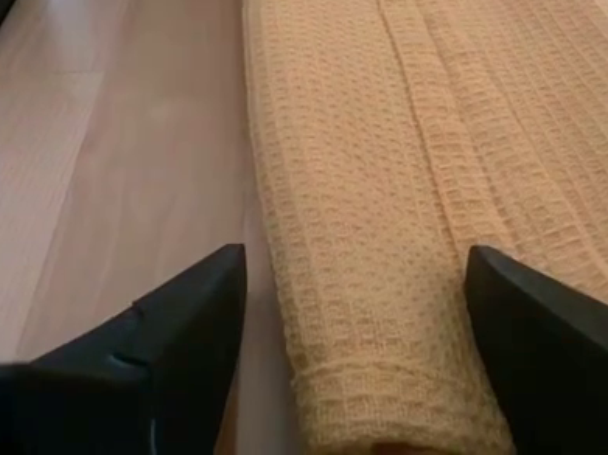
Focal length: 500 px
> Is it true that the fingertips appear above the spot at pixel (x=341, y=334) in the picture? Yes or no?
Yes.
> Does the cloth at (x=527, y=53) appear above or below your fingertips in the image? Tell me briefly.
The cloth at (x=527, y=53) appears above the fingertips in the image.
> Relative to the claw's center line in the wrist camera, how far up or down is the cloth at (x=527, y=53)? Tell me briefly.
Offset is 0.037m up.
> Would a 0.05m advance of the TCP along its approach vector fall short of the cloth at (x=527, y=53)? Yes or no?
yes
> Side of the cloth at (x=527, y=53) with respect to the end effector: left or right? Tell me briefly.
Easy: right.
